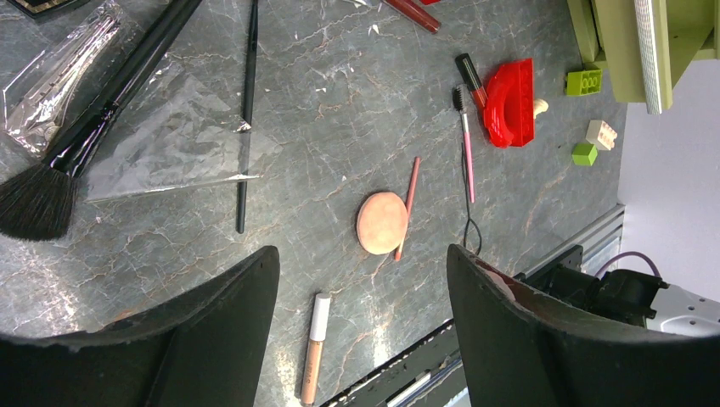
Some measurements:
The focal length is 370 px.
Prompt: Need the left-right offset of the big black brush at <38, 194> wrt the fingertips.
Response: My estimate is 16.4 centimetres left.

Prompt: What is the remaining forward travel for the fingers to reach the big black brush at <38, 194>?
Response: Approx. 4.2 centimetres.

